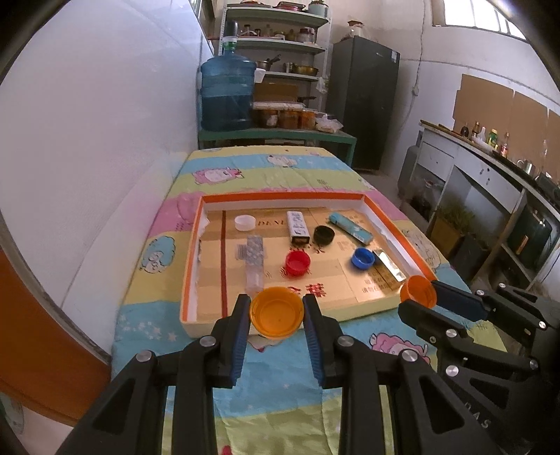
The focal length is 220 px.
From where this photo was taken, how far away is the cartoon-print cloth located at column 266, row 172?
about 507 mm
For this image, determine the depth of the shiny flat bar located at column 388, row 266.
about 253 mm
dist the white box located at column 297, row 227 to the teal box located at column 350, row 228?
about 86 mm
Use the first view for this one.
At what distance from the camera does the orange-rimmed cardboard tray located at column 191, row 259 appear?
about 231 mm
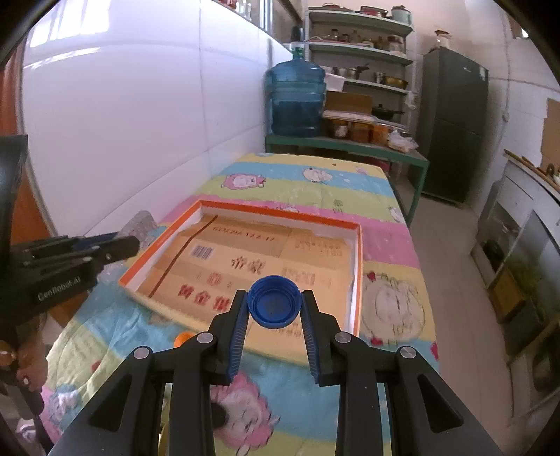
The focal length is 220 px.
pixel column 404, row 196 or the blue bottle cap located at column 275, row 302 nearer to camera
the blue bottle cap located at column 275, row 302
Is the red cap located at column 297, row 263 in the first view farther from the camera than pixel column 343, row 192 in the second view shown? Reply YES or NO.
NO
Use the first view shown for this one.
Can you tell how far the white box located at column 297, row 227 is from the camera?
about 303 mm
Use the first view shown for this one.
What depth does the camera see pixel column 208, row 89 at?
about 766 mm
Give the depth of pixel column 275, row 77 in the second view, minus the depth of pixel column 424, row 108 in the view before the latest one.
-611 mm
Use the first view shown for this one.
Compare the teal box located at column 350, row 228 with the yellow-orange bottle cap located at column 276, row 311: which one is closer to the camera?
the yellow-orange bottle cap
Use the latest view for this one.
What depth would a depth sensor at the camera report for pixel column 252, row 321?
about 234 mm
